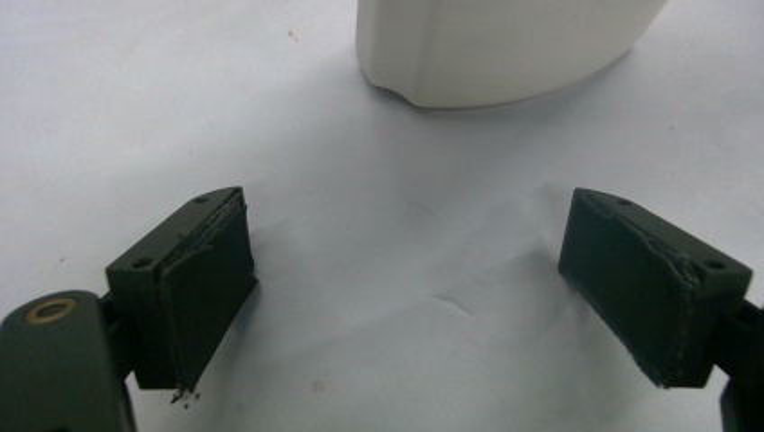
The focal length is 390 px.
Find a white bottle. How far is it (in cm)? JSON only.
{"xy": [494, 45], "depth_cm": 10.0}
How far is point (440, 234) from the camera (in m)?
0.103
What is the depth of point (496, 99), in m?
0.119
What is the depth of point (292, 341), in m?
0.091
